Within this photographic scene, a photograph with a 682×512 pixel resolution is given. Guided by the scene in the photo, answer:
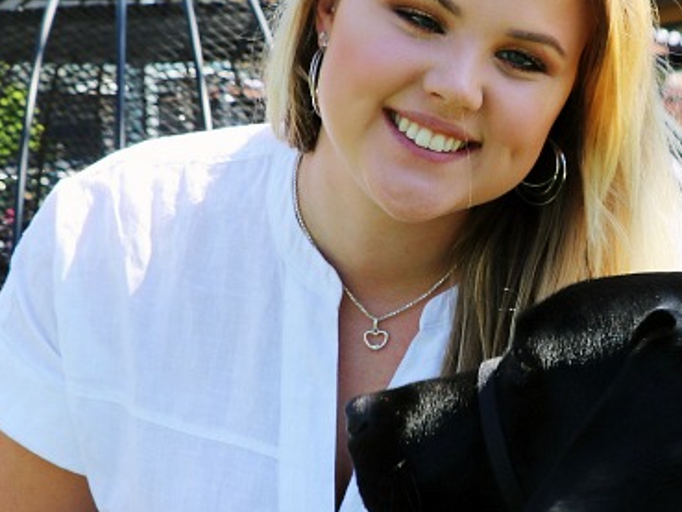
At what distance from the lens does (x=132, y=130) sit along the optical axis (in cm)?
338

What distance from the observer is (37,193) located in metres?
3.39

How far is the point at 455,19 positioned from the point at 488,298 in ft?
1.27

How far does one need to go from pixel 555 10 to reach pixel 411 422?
57 centimetres

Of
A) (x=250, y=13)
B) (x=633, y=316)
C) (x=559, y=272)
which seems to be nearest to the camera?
(x=633, y=316)

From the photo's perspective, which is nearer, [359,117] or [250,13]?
[359,117]

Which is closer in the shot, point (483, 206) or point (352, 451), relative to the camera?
point (352, 451)

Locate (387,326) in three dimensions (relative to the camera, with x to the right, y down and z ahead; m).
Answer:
(0.06, 0.10, 2.12)

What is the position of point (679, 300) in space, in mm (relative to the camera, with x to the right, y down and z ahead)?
(384, 50, 1699)

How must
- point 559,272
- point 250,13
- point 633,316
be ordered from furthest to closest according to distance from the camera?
point 250,13
point 559,272
point 633,316

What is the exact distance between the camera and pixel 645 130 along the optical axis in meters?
2.14

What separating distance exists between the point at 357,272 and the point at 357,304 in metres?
0.05

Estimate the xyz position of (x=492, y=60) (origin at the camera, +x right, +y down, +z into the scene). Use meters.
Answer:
(0.19, -0.25, 1.94)

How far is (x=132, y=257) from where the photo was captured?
2.09 m

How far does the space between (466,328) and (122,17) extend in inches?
56.4

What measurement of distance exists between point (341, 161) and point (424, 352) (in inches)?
11.3

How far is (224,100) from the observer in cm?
343

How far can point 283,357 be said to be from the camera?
2027mm

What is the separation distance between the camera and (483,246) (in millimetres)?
2141

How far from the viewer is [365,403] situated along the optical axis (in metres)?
1.82

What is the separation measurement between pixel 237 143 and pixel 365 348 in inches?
16.1

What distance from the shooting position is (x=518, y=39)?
194cm

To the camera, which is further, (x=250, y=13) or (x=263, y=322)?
(x=250, y=13)
